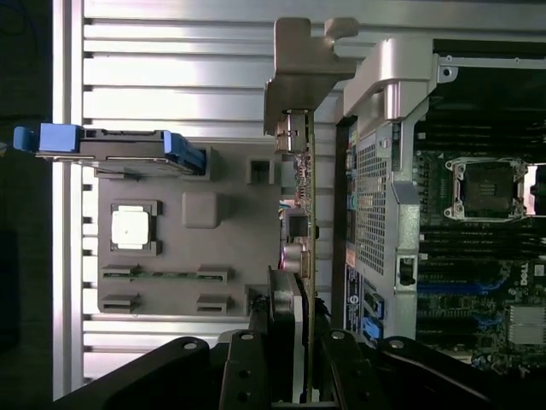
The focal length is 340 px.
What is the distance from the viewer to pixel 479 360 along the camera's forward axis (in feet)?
1.298

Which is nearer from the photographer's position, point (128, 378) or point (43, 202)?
point (128, 378)

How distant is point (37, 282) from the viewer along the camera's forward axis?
1274mm

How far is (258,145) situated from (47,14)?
1374mm

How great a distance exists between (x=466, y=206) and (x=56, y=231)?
0.490 m

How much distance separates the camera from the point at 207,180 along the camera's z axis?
39.7cm

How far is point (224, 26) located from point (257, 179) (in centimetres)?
19.4

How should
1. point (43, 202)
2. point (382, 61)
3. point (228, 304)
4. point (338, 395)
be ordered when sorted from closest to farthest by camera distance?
1. point (338, 395)
2. point (382, 61)
3. point (228, 304)
4. point (43, 202)

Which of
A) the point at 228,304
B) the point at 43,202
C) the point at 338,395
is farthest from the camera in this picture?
the point at 43,202

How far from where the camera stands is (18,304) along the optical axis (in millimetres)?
1275

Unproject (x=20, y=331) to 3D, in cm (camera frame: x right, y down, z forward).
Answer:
(-96.7, 47.2, 127.7)

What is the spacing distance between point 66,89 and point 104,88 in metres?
0.044

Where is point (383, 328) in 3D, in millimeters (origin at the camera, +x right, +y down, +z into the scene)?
(87, 94, 263)

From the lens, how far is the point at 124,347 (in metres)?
0.411

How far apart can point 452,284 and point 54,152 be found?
422mm

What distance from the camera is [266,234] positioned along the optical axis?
40.3cm

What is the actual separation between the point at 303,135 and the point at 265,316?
0.234 feet

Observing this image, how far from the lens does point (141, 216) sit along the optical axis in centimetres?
38.5

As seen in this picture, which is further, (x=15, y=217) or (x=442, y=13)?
(x=15, y=217)

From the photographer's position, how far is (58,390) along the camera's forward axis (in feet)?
1.359

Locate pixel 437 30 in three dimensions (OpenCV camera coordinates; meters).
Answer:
(0.199, -0.215, 0.400)

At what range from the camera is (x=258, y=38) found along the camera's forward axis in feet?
1.321
